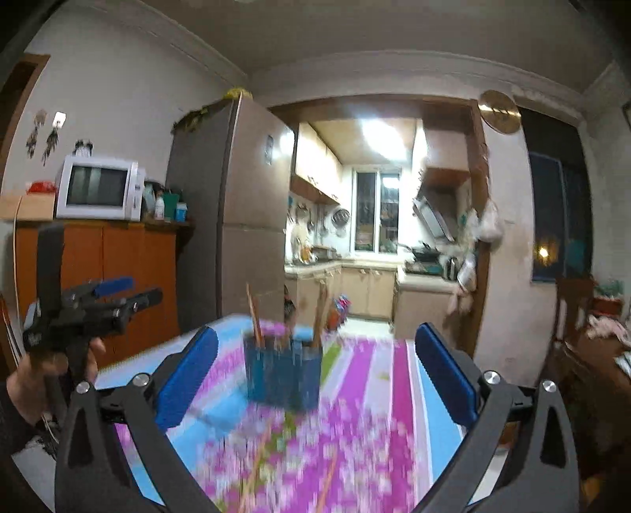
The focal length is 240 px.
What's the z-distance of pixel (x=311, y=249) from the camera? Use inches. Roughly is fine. Approx. 130 in
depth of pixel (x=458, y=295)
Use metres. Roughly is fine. Approx. 1.40 m
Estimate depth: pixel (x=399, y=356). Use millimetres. Approx. 649 mm
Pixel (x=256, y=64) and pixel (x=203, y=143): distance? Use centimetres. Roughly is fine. Approx. 111 cm
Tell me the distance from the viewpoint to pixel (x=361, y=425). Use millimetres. Approx. 362 mm
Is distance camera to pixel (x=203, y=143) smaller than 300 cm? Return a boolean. True
